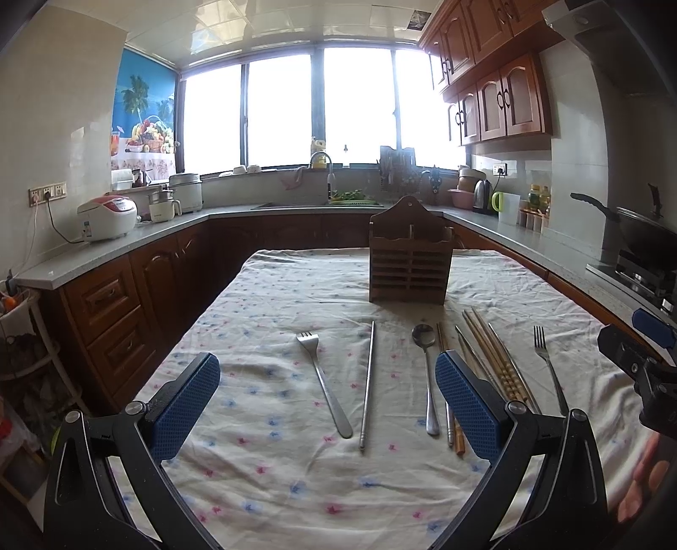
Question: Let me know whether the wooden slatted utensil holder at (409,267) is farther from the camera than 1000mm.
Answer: no

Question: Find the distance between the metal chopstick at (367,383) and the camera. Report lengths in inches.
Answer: 10.5in

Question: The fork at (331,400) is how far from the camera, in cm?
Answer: 24.6cm

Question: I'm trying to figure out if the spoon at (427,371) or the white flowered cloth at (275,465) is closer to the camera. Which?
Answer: the white flowered cloth

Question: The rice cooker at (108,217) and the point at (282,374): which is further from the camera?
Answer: the rice cooker at (108,217)

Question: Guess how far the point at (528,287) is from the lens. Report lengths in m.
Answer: 0.484m

